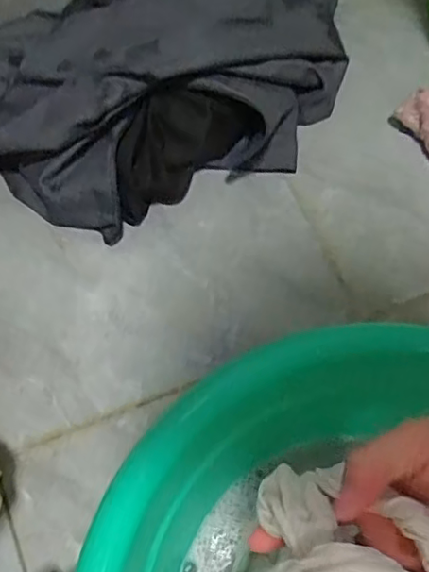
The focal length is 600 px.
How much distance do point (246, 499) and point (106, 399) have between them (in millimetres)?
133

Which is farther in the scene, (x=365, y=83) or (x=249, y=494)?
(x=365, y=83)

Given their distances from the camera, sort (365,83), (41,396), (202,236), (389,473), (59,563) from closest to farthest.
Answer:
(389,473), (59,563), (41,396), (202,236), (365,83)

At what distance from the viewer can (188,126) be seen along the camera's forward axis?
1.676ft

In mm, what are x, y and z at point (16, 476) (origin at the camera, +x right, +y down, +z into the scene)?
(-145, 139, 427)

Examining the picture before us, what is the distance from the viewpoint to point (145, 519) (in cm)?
33.4

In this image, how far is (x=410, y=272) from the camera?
0.504 metres

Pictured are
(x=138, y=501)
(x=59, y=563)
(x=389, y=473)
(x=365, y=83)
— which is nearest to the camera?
(x=389, y=473)

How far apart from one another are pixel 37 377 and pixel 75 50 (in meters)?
0.267

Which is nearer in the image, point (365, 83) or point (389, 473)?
point (389, 473)

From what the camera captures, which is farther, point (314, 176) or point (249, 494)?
point (314, 176)

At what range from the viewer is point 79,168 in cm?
49.6

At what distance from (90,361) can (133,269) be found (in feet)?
0.283

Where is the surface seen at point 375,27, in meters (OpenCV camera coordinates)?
(0.163, -0.257, 0.645)

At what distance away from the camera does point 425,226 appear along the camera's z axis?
52.6 centimetres

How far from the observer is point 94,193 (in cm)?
48.0

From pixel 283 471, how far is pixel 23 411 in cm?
22.8

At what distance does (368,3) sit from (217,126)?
0.879 feet

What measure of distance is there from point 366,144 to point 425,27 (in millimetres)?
170

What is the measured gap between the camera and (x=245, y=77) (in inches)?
20.26

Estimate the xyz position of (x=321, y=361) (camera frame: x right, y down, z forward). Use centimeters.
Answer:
(6.4, 4.6, 35.3)

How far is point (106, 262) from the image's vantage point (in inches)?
19.83

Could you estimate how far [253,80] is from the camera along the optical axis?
52.0 cm
